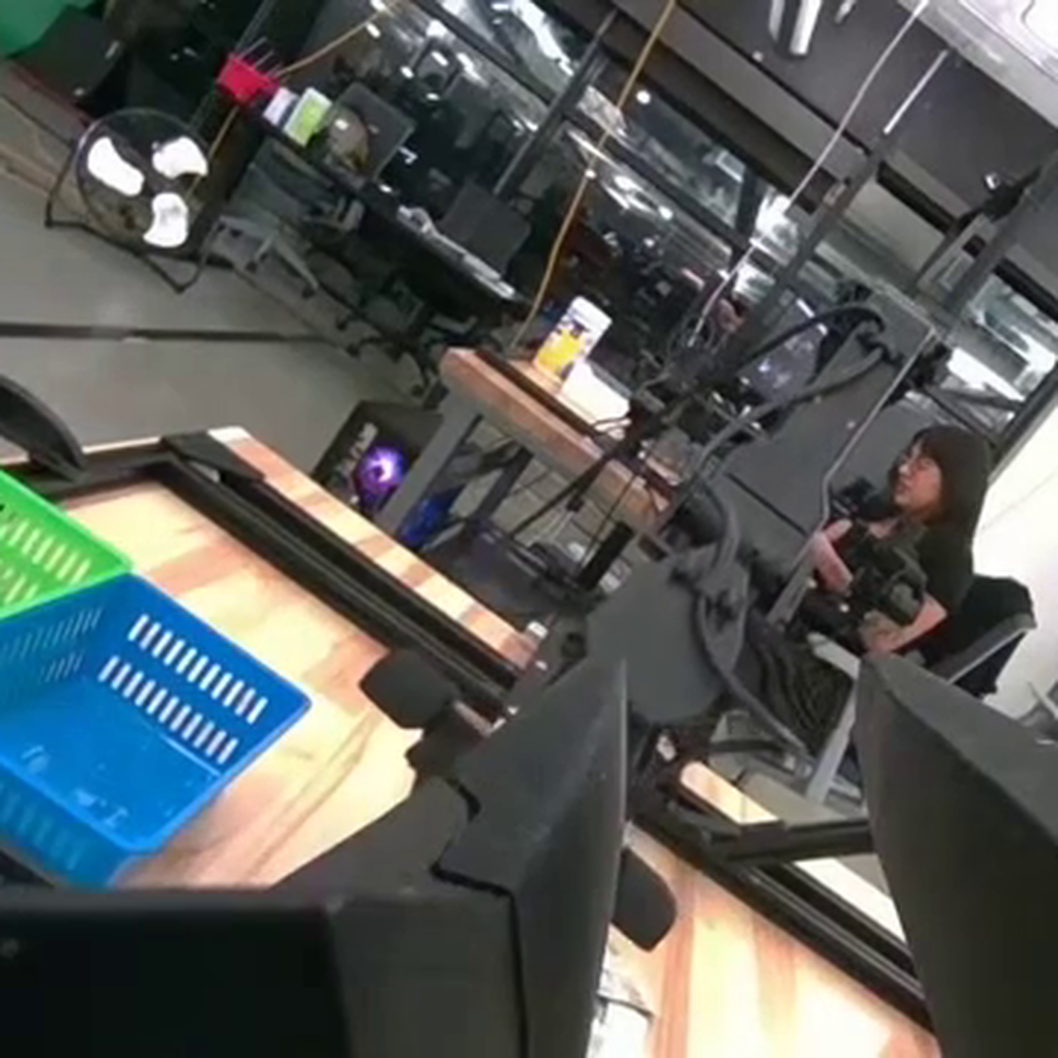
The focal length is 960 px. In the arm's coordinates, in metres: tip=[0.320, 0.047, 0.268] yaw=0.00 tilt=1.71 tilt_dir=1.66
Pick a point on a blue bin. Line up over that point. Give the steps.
Blue bin: pixel (77, 718)
Where the gripper would land: below the picture
Offset right in the picture ~ -0.168 m
Offset up in the picture ~ 0.315 m
Picture right, in the arm's axes = (cos(yaw), sin(yaw)) = (cos(0.00), sin(0.00)) = (1.000, 0.000)
Picture up, in the arm's axes = (-sin(yaw), cos(yaw)) = (0.000, 1.000)
Move = offset right * picture right + offset up * picture up = -0.168 * (1.000, 0.000) + 0.315 * (0.000, 1.000) = (-0.168, 0.315) m
Goal = tip + move = (0.320, 0.047) + (-0.168, 0.315) = (0.152, 0.362) m
Length of the move = sqrt((-0.168)**2 + 0.315**2) = 0.357 m
Lined up before the move (within 0.02 m)? 0.357 >= 0.02, so no
